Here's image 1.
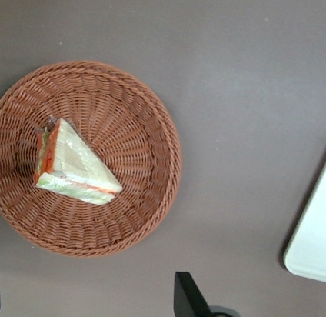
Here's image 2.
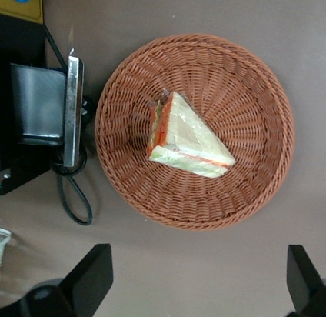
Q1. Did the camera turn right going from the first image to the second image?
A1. No.

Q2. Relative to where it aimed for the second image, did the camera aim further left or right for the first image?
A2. Right.

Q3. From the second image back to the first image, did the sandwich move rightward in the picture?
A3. No.

